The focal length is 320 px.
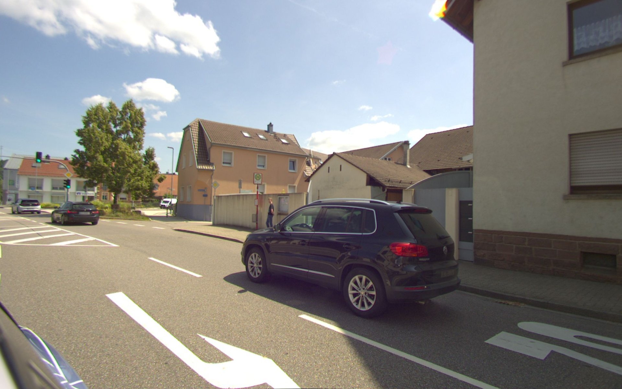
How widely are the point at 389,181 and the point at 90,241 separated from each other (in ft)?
57.4

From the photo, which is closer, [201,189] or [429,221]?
[429,221]

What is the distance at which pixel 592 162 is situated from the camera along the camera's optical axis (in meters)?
6.91

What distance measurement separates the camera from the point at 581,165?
704 cm

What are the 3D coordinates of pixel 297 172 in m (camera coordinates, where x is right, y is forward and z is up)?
(-0.98, 34.89, 2.17)

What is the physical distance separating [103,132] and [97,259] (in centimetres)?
2812

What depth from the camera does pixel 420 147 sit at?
3607 centimetres

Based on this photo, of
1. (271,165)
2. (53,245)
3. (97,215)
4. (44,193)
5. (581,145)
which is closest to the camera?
(581,145)

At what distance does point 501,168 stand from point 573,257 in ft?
7.90

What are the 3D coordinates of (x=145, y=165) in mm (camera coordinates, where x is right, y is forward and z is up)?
(-16541, 33211, 2780)

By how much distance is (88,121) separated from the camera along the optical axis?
3081 cm

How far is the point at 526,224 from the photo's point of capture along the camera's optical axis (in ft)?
25.2

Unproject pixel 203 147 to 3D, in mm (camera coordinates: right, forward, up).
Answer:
(-9681, 30624, 4255)

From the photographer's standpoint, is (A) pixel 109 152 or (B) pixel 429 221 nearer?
(B) pixel 429 221

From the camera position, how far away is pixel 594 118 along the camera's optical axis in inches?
267

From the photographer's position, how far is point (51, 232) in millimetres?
15422

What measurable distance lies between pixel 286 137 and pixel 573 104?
3309 centimetres

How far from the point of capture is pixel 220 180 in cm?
3000

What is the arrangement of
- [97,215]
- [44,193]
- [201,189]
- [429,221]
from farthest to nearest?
[44,193] → [201,189] → [97,215] → [429,221]

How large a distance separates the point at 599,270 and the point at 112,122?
36.6 meters

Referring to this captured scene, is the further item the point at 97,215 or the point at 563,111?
the point at 97,215

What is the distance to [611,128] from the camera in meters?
6.70

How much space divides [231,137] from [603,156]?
2897 cm
